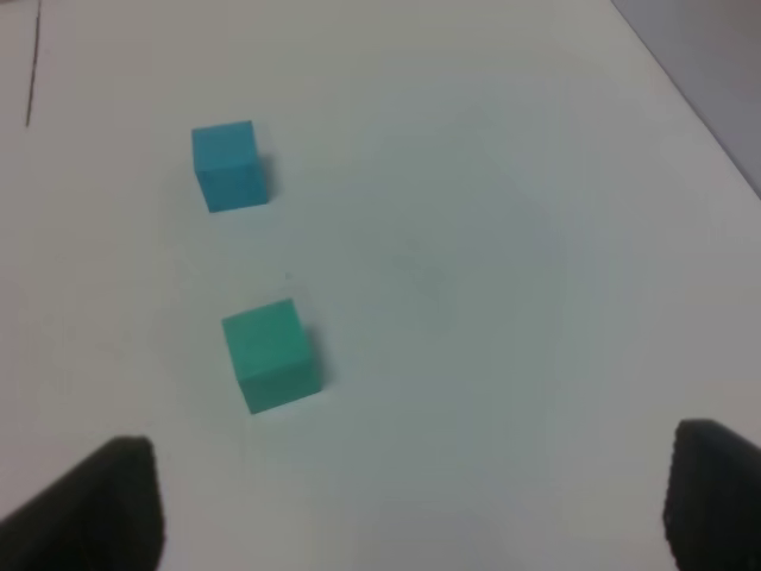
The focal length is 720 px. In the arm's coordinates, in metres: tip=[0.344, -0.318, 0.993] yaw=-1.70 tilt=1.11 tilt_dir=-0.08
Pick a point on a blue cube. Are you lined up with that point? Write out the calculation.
Blue cube: pixel (228, 164)
Spot straight below the gripper: below the picture
Error right in the picture ≈ -0.099 m
Error up in the picture ≈ 0.284 m
Picture right, in the arm's axes = (cos(yaw), sin(yaw)) = (cos(-1.70), sin(-1.70)) = (-0.129, -0.992)
Picture up, in the arm's axes = (-sin(yaw), cos(yaw)) = (0.992, -0.129)
Move = error right · picture right + error up · picture up = -0.099 · (-0.129, -0.992) + 0.284 · (0.992, -0.129) = (0.294, 0.062) m
Goal = tip + move = (0.344, -0.318) + (0.294, 0.062) = (0.638, -0.256) m
Length of the move = √(0.294² + 0.062²) = 0.300 m
Lined up (within 0.02 m)? 0.300 ≥ 0.02, so no
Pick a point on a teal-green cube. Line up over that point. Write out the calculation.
Teal-green cube: pixel (271, 355)
Spot straight below the gripper: below the picture
Error right in the picture ≈ -0.064 m
Error up in the picture ≈ 0.148 m
Picture right, in the arm's axes = (cos(yaw), sin(yaw)) = (cos(-1.70), sin(-1.70)) = (-0.129, -0.992)
Picture up, in the arm's axes = (-sin(yaw), cos(yaw)) = (0.992, -0.129)
Move = error right · picture right + error up · picture up = -0.064 · (-0.129, -0.992) + 0.148 · (0.992, -0.129) = (0.155, 0.044) m
Goal = tip + move = (0.344, -0.318) + (0.155, 0.044) = (0.499, -0.274) m
Length of the move = √(0.155² + 0.044²) = 0.161 m
Lined up before moving (within 0.02 m)? 0.161 ≥ 0.02, so no
